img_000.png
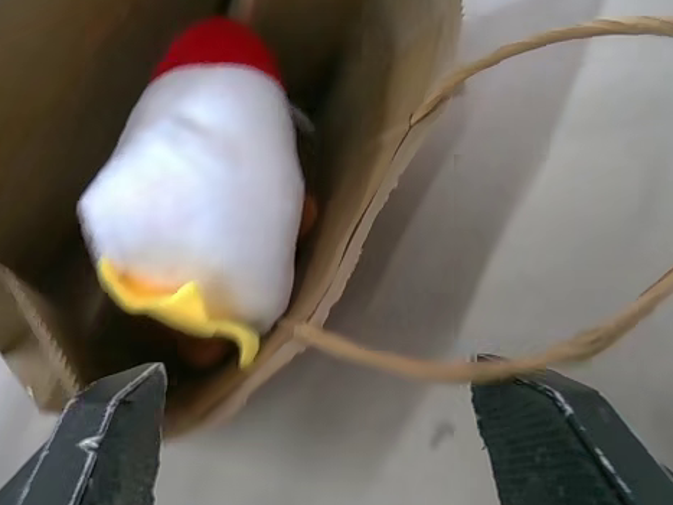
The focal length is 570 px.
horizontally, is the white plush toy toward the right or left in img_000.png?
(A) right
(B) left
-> (B)
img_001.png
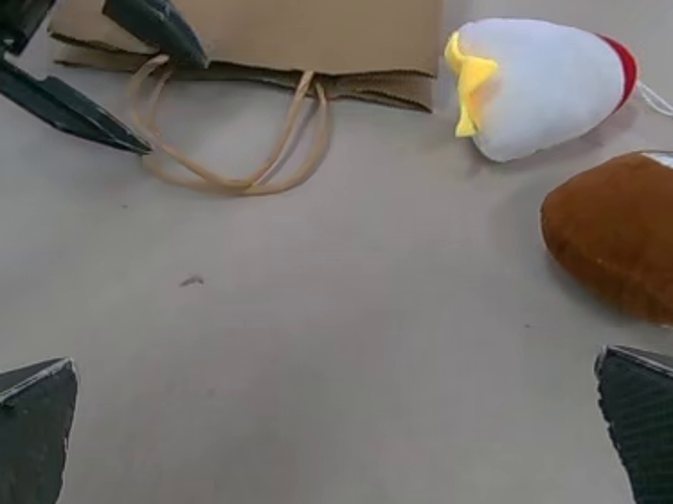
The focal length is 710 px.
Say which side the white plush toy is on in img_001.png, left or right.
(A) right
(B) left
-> (A)
